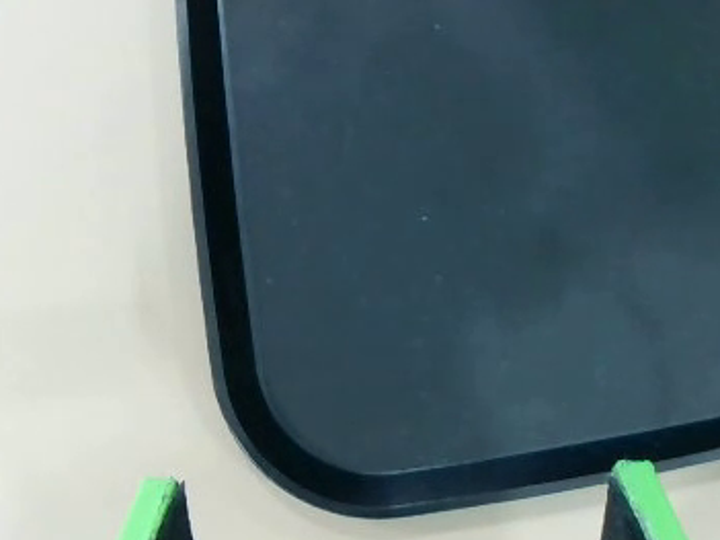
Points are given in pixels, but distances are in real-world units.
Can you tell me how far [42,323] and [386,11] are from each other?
180 mm

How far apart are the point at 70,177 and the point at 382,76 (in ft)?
0.418

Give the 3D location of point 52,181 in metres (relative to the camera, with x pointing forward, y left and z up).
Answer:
(0.276, 0.122, 0.035)

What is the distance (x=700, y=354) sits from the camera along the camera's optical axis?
26.6 centimetres

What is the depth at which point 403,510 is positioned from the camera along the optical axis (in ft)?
0.828

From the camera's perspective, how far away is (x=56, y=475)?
0.265 m

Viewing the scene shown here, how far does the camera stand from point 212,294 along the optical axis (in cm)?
25.7

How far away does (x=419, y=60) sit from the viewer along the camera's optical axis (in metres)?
0.277

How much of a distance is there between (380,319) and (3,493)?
0.166m

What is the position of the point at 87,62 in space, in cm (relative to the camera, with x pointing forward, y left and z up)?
(28.1, 11.1, 8.4)

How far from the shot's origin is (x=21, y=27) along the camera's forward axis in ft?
0.927

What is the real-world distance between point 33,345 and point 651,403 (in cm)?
23.8

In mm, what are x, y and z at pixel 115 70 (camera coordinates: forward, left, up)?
(280, 98, 79)

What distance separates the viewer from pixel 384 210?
10.68 inches

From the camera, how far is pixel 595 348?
26.6 cm

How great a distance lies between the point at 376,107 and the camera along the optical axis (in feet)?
0.902

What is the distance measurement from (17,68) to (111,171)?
0.066m

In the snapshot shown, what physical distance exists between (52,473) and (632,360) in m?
0.227
